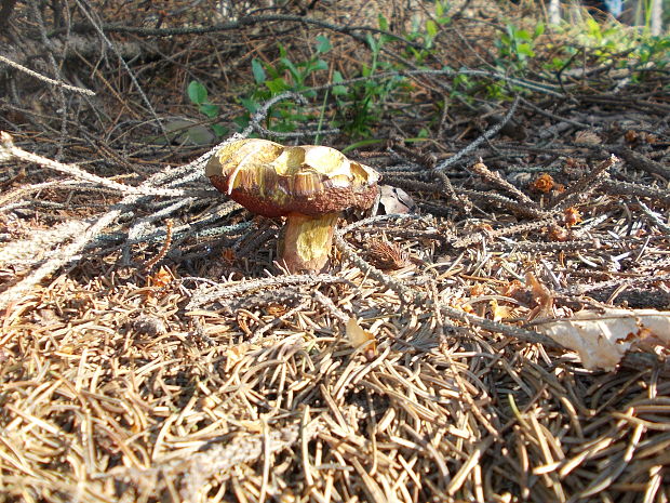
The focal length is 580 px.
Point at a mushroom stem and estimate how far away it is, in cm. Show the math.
Pixel: (307, 241)
Opposite edges: (289, 270), (326, 213)
Span in pixels = sqrt((326 - 289)^2 + (270 - 213)^2) = 68 px
Physical span ≈ 3.5 cm
Depth = focal length * physical span / span in pixels = 580 * 3.5 / 68 = 29.9 cm
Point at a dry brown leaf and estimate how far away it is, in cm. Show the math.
Pixel: (540, 298)
Opposite edges: (531, 273), (548, 317)
Span in pixels = sqrt((548 - 531)^2 + (317 - 273)^2) = 47 px
Physical span ≈ 2.1 cm
Depth = focal length * physical span / span in pixels = 580 * 2.1 / 47 = 25.9 cm
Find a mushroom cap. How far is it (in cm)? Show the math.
Pixel: (292, 177)
Opposite edges: (205, 169), (376, 188)
Span in pixels = sqrt((376 - 205)^2 + (188 - 169)^2) = 172 px
Physical span ≈ 7.9 cm
Depth = focal length * physical span / span in pixels = 580 * 7.9 / 172 = 26.6 cm
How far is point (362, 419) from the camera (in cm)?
22.4
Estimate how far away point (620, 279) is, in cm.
27.8
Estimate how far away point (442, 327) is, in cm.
25.1
